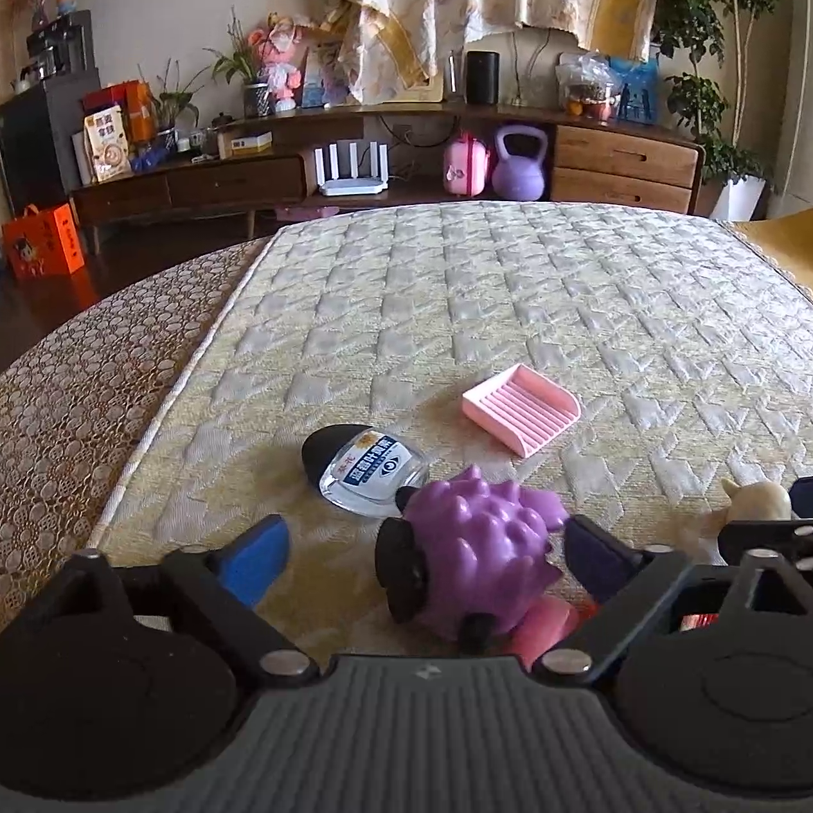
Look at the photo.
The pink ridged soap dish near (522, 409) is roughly 4.4 cm across.
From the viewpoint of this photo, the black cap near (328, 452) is 19.2 cm away.
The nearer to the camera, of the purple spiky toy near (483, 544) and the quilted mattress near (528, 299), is the purple spiky toy.
